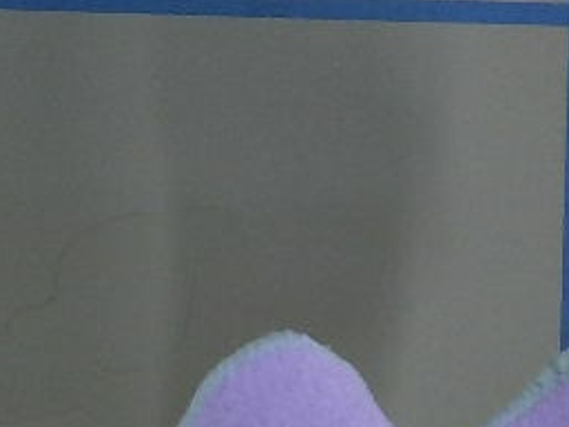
Please tell me the depth of point (180,76) as seen from the camera. A rough figure will do. Say it as you would aloud.
Answer: Forty-five centimetres.
Need depth of point (198,231) from the camera. A rough figure will do. Say it as you would aloud.
Answer: Forty-five centimetres.
What's the depth of point (313,118) in this frame? A rough figure will do. Say it as you would aloud.
Answer: Forty-five centimetres.
Could you estimate how far point (324,191) is from the camera? A rough figure will do. Say it as you would aloud.
Answer: Forty-five centimetres.
Is point (107,38) at less than 90 centimetres from the camera? Yes or no?
Answer: Yes.
Judging from the image, how far is point (198,231) from point (153,56)? A rough figure will do. Say it as you would aloud.
Answer: Eight centimetres.
Does point (153,56) lie beyond 19 centimetres of the camera? Yes or no?
Answer: Yes.
